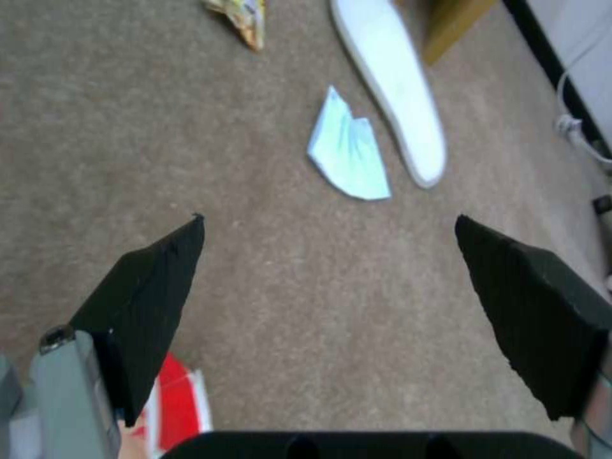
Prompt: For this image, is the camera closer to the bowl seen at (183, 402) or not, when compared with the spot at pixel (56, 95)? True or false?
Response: True

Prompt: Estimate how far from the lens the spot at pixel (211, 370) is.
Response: Roughly 247 millimetres

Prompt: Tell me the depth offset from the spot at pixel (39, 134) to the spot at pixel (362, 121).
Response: Roughly 199 millimetres

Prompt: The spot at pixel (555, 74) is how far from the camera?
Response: Roughly 1150 millimetres

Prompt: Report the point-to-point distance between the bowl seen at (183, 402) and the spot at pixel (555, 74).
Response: Roughly 1477 millimetres

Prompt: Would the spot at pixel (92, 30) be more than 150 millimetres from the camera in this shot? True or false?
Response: True

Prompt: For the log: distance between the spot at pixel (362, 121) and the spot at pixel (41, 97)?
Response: Roughly 339 millimetres

